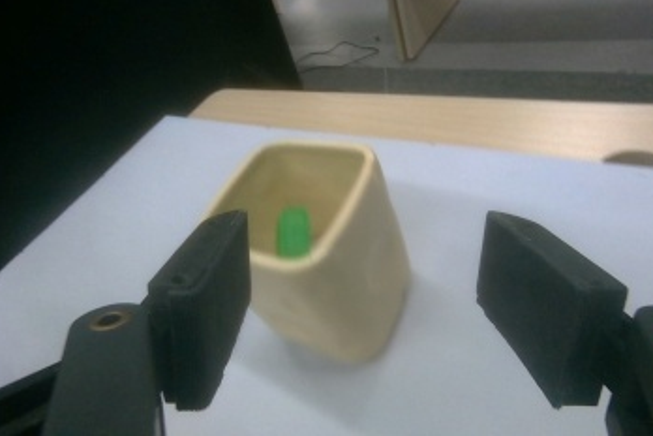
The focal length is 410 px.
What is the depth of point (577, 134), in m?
0.351
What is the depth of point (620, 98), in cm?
127.6
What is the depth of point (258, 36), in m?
1.287
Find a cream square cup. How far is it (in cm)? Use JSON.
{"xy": [329, 294], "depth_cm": 19.0}
